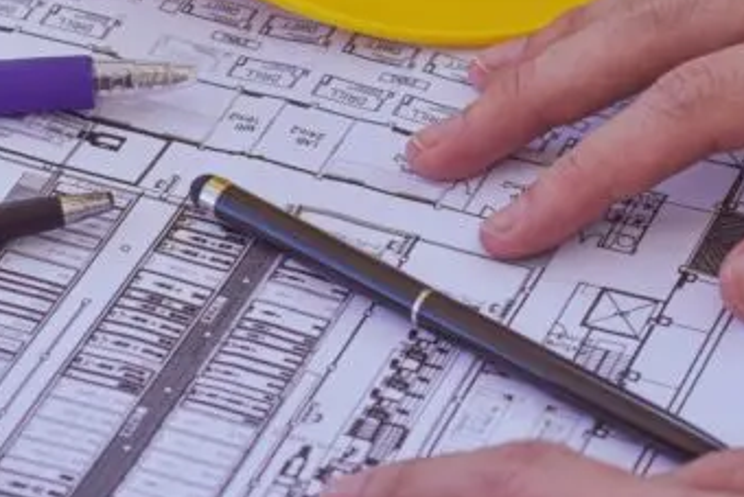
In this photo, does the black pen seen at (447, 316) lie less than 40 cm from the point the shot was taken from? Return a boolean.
False
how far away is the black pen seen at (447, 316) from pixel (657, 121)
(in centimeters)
6.0
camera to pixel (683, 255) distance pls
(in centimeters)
60.5
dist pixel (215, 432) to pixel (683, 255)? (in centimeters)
10.3
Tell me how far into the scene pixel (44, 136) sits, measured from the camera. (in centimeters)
62.6
